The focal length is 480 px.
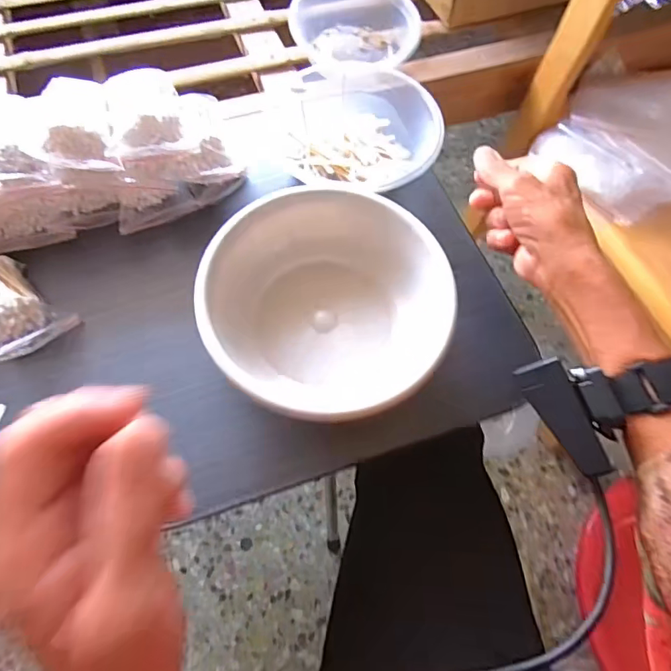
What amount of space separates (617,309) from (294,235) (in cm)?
24.8

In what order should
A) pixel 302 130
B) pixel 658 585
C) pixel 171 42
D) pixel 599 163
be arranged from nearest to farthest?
pixel 658 585 → pixel 302 130 → pixel 599 163 → pixel 171 42

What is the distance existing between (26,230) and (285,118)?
273 millimetres

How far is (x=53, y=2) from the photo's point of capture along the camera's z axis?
663mm

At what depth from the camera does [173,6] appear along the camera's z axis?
67.4cm

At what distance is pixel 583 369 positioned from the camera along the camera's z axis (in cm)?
30.6

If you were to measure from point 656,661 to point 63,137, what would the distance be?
1.766 feet

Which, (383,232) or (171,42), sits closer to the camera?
(383,232)

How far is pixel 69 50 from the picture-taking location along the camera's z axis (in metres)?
0.616

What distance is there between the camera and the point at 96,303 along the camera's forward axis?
425 mm

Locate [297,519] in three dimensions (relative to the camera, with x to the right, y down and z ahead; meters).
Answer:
(-0.066, 0.289, 0.826)

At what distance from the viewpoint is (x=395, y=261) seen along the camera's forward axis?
429mm

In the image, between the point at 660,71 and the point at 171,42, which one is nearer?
the point at 171,42

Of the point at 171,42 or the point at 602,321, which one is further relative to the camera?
the point at 171,42

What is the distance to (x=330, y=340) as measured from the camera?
412 mm

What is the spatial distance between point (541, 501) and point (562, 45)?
2.240ft

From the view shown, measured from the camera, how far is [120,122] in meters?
0.378

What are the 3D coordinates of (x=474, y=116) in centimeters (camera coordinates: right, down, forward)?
(18.6, -29.7, 62.4)

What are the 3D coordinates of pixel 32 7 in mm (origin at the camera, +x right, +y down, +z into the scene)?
(-471, -509, 653)

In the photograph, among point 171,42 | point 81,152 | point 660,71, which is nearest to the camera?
point 81,152

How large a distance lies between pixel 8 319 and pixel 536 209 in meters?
0.414

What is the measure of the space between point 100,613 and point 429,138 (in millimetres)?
432

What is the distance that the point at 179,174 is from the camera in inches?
16.19
